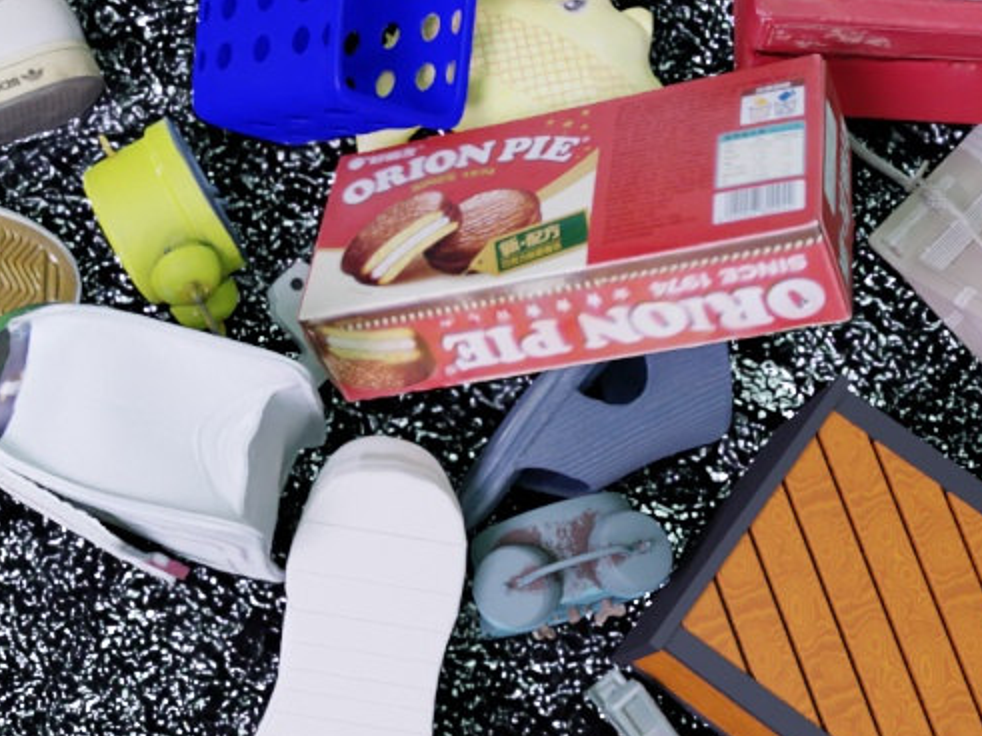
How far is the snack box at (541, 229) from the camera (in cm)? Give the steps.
Endpoints: (309, 274), (849, 183)
Actual size ≈ 24.5 cm
Apparent size = √((849 − 309)² + (274 − 183)²) = 548 px
Focal length ≈ 1840 px
Distance = focal length × actual size ÷ apparent size = 1840 × 24.5 ÷ 548 = 82.3 cm
